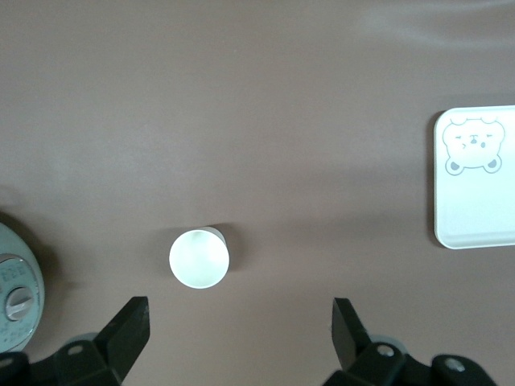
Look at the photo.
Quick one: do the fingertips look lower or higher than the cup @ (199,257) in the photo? lower
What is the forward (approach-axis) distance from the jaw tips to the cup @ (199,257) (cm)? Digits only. 23.9
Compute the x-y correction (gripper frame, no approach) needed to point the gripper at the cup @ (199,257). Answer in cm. 6.9 to the left, then 3.8 down
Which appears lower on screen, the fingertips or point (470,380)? point (470,380)
